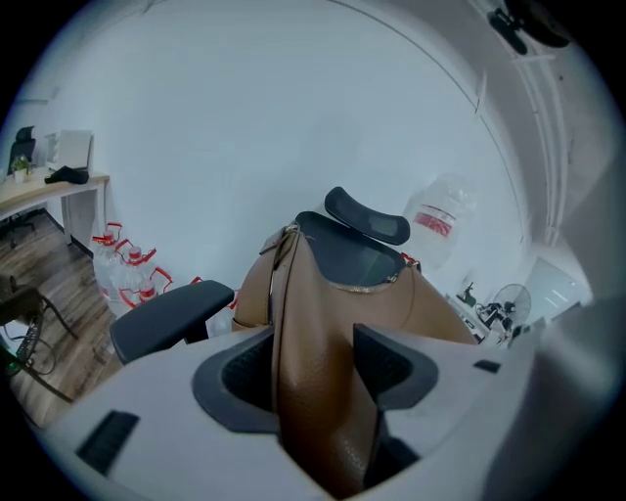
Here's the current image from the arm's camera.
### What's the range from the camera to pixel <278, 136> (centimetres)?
Roughly 49.8 centimetres from the viewpoint.

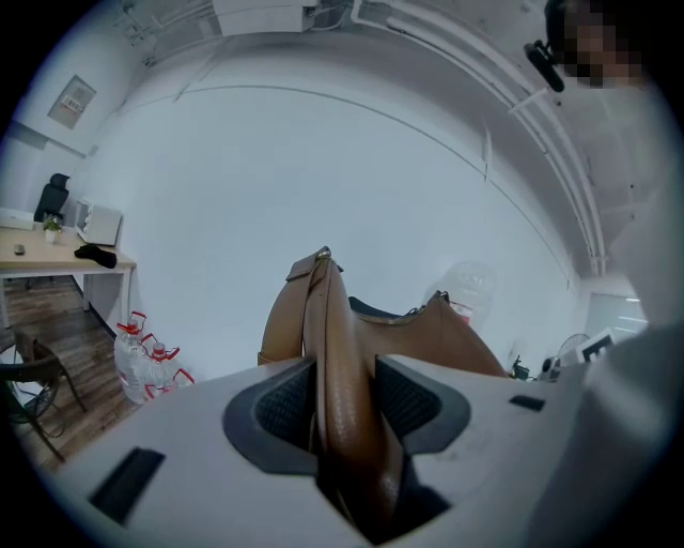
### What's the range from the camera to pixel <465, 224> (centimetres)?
Roughly 81.9 centimetres from the viewpoint.

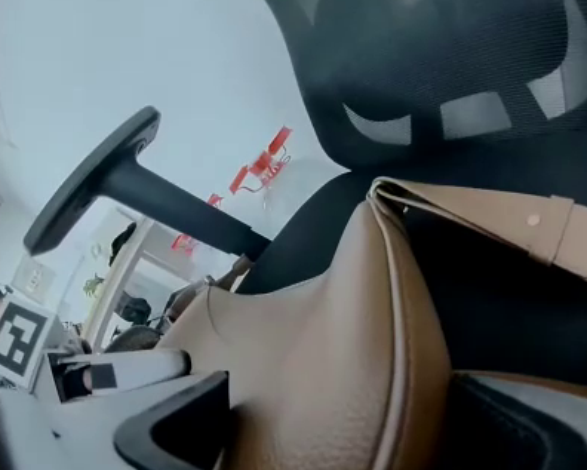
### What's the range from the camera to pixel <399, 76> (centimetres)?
Roughly 25.7 centimetres from the viewpoint.

